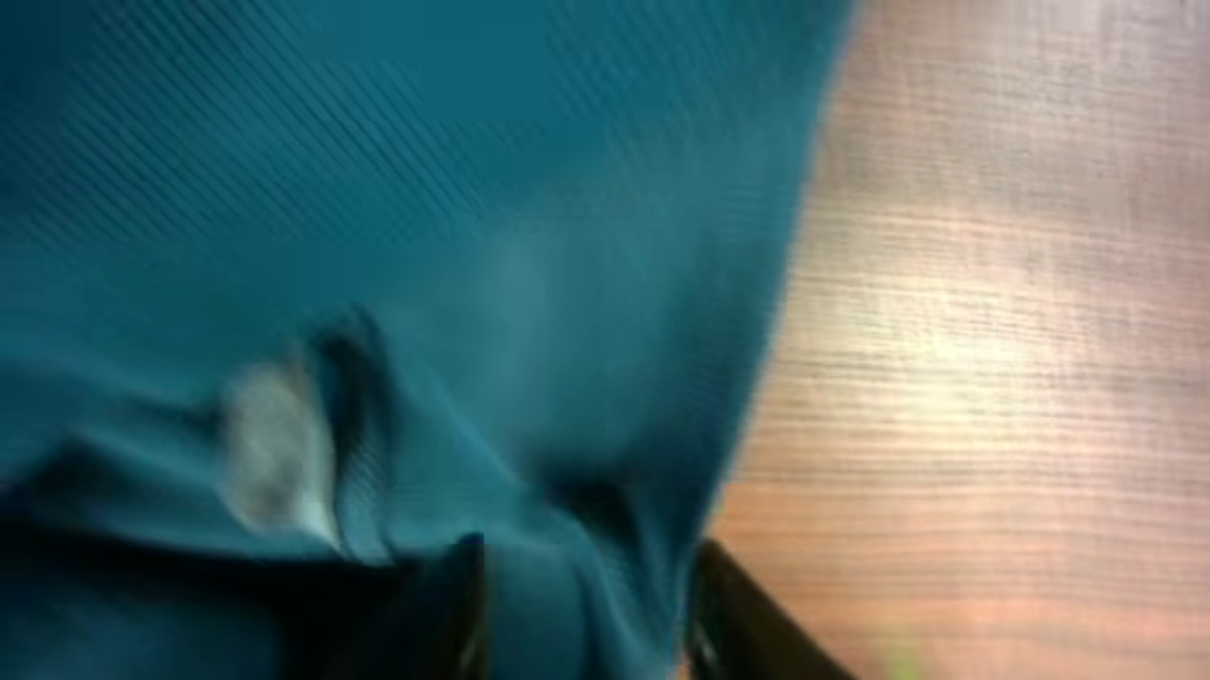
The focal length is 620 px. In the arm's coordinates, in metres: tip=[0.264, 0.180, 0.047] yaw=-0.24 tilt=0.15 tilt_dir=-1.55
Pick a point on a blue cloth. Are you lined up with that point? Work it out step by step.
Blue cloth: at (473, 186)
Going straight down, the gripper lands at: (590, 349)
Offset right in the picture ≈ -0.023 m
Offset up in the picture ≈ 0.041 m
Picture right, in the arm's axes = (cos(yaw), sin(yaw)) = (cos(-0.24), sin(-0.24)) = (0.971, -0.238)
Picture up, in the arm's axes = (-sin(yaw), cos(yaw)) = (0.238, 0.971)
Move = offset right × picture right + offset up × picture up = -0.023 × (0.971, -0.238) + 0.041 × (0.238, 0.971) = (-0.013, 0.045) m
Goal = tip + move = (0.264, 0.180) + (-0.013, 0.045) = (0.251, 0.225) m
Length of the move = √((-0.013)² + 0.045²) = 0.047 m
Lined up (within 0.02 m)? 0.047 ≥ 0.02, so no
